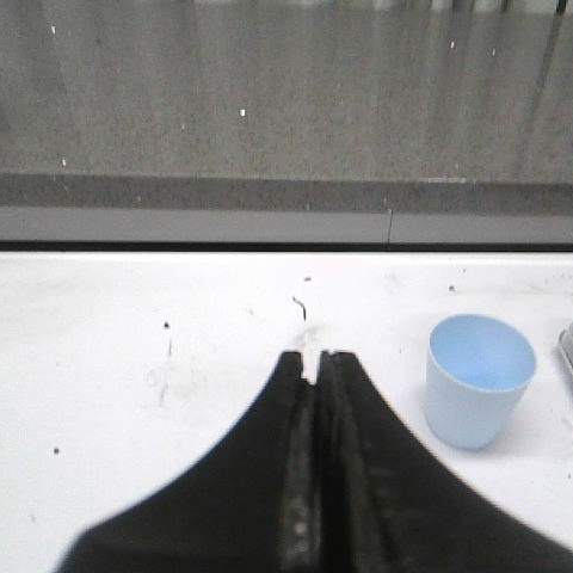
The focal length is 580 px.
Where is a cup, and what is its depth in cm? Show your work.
Location: (481, 361)
Edges: (440, 437), (498, 321)
Span in pixels = sqrt((498 - 440)^2 + (437 - 321)^2) = 130 px
Physical span: about 9.8 cm
Depth = focal length * physical span / span in pixels = 580 * 9.8 / 130 = 43.7 cm
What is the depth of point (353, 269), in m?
0.615
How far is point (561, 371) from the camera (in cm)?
51.2
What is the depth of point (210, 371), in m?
0.496
